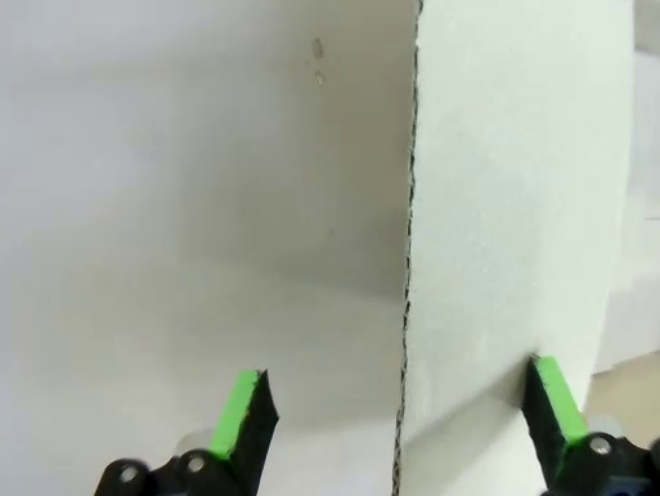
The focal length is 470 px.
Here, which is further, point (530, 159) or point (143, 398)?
point (143, 398)

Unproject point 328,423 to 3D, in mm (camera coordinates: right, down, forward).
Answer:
(-2, 107, 272)

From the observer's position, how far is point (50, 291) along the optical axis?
21.5 cm

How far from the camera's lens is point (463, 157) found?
4.42 inches

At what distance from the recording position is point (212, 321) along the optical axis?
23.9cm

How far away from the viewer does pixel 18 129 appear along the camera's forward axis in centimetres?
19.1

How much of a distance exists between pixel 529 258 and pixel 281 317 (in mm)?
151

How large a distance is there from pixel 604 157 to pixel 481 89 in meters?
0.055

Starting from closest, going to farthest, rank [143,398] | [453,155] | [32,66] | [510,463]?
[453,155]
[510,463]
[32,66]
[143,398]

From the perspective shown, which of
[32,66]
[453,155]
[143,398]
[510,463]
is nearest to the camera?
[453,155]

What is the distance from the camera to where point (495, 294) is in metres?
0.123

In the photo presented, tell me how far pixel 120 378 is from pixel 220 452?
16.5cm

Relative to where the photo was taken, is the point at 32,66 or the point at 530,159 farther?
the point at 32,66

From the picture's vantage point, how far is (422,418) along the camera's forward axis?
0.411 ft

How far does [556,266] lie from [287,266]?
0.143 metres

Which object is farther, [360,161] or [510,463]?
[360,161]

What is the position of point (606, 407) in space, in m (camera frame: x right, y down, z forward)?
(0.189, 0.112, 0.270)

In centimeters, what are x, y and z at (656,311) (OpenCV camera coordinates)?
(27.2, 5.5, 32.1)

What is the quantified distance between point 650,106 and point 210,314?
12.65 inches

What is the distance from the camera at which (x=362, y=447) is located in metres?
0.284

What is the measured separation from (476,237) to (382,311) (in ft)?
0.482

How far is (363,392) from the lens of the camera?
0.272 metres

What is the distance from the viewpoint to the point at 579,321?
14.0cm
